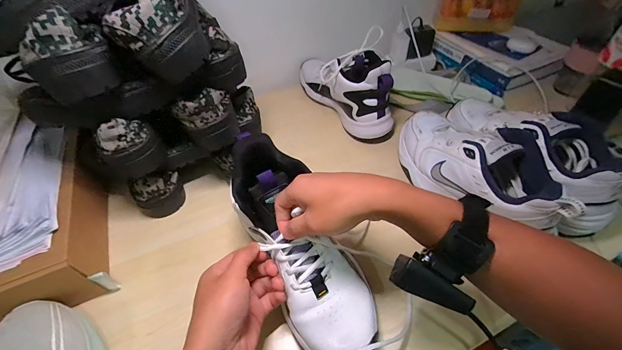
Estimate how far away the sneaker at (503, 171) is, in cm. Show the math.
Edges: (399, 143), (585, 207)
True span across the line of sight ~ 28.9 cm
Apparent span = sqrt((585 - 399)**2 + (207 - 143)**2) = 197 px
Focal length ~ 290 px
Depth = focal length * true span / apparent span = 290 * 28.9 / 197 = 42.5 cm
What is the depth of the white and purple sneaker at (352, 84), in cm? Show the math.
Edges: (375, 25), (375, 143)
True span across the line of sight ~ 23.4 cm
Apparent span = 143 - 25 = 118 px
Depth = focal length * true span / apparent span = 290 * 23.4 / 118 = 57.5 cm
